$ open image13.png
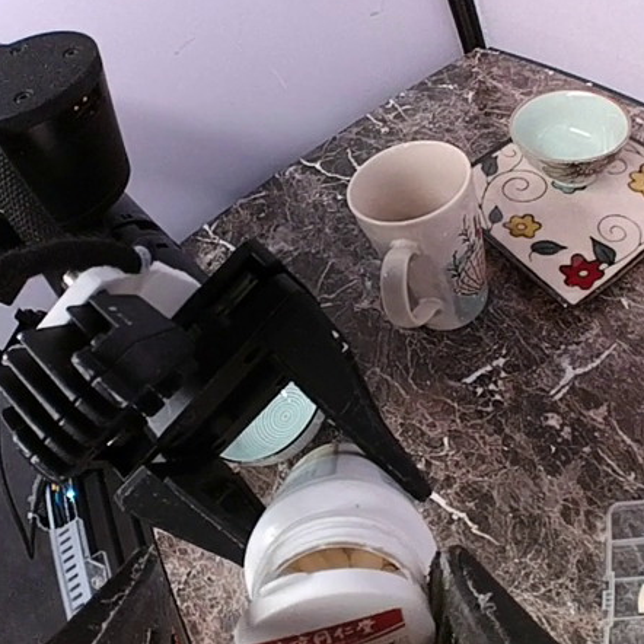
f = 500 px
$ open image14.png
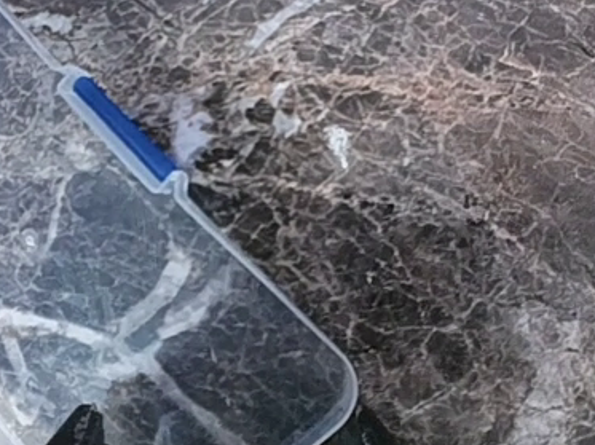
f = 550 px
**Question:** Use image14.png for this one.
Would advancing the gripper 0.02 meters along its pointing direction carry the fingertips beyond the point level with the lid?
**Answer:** no

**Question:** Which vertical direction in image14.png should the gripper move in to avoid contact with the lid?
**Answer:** down

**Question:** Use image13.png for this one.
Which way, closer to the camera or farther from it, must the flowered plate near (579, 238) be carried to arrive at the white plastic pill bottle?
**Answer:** closer

